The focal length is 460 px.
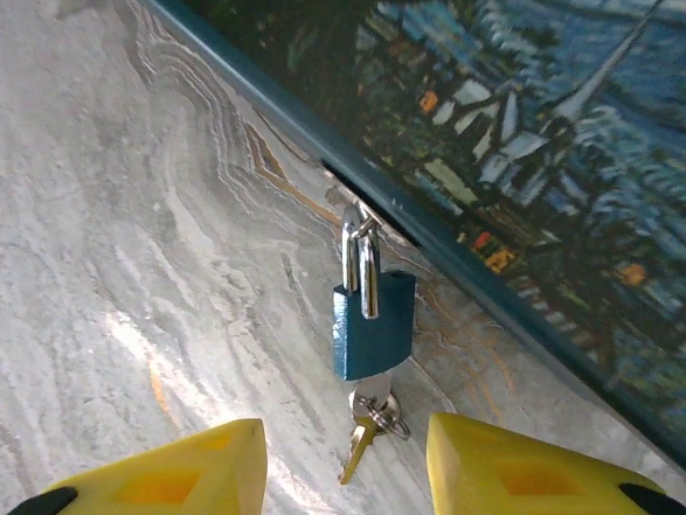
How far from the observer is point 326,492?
0.14 metres

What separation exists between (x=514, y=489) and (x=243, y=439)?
4.6cm

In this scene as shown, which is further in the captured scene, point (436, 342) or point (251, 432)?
point (436, 342)

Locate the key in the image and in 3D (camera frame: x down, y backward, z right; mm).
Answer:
[364, 426], at (52, -138, 6)

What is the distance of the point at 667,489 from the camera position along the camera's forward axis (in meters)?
0.13

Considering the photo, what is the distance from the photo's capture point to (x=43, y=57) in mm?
153

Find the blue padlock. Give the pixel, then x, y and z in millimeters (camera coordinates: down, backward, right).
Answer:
[372, 324], at (17, -116, 7)

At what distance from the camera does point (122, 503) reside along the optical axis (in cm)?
6.1

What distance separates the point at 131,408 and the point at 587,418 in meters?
0.14

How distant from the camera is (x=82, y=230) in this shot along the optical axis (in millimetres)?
150

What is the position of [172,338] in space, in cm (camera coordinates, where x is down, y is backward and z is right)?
(2.6, -14.6, -5.5)

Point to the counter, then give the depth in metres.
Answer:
(106,277), 0.149 metres

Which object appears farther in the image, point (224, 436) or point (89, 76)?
point (89, 76)

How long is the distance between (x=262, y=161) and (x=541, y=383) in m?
0.11

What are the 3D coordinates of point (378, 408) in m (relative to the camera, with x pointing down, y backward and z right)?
(0.046, -0.137, 0.011)

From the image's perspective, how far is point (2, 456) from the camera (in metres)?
0.15

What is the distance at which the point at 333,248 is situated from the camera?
140mm

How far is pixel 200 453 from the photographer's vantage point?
75 millimetres

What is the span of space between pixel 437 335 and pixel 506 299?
0.07m
